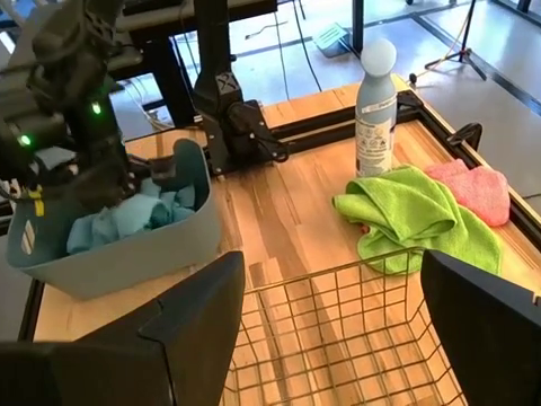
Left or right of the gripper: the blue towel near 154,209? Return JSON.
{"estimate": "left"}

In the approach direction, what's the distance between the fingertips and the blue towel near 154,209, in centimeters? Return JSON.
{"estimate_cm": 36.8}

